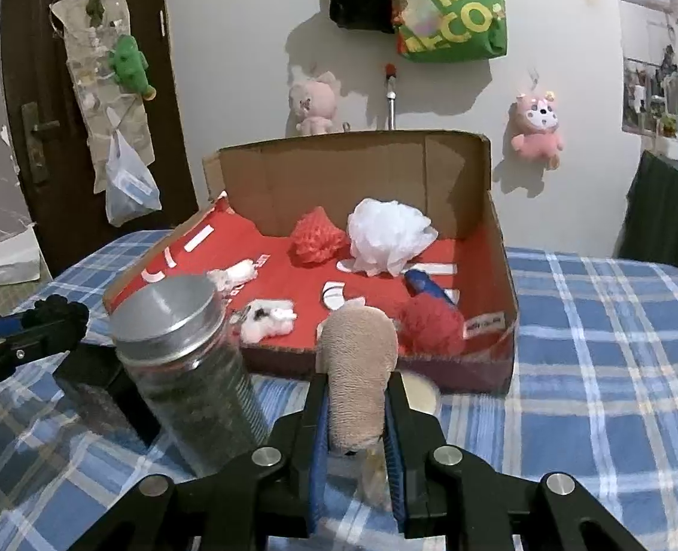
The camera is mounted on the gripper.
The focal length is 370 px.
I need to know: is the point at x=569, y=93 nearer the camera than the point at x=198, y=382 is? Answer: Nope
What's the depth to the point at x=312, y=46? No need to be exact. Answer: 1154 mm
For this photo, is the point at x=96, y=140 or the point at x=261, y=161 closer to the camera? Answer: The point at x=261, y=161
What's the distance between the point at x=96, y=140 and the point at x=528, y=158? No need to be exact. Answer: 1449 mm
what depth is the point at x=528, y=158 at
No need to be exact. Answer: 1036 mm
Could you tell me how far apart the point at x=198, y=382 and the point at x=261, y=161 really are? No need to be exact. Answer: 385 mm
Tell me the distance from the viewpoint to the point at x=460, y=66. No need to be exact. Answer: 1040 mm
